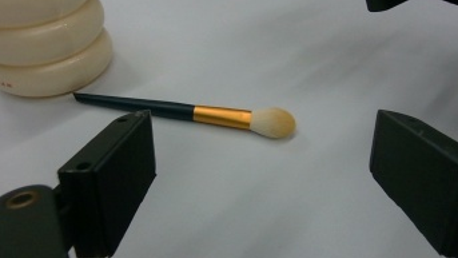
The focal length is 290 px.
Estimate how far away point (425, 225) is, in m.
0.08
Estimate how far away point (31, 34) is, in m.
0.20
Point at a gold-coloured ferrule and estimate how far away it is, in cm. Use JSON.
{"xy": [233, 118], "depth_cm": 23.1}
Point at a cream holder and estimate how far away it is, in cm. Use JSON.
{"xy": [31, 15], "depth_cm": 19.0}
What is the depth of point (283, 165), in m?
0.21
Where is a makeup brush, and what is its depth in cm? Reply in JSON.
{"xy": [270, 122], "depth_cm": 22.5}
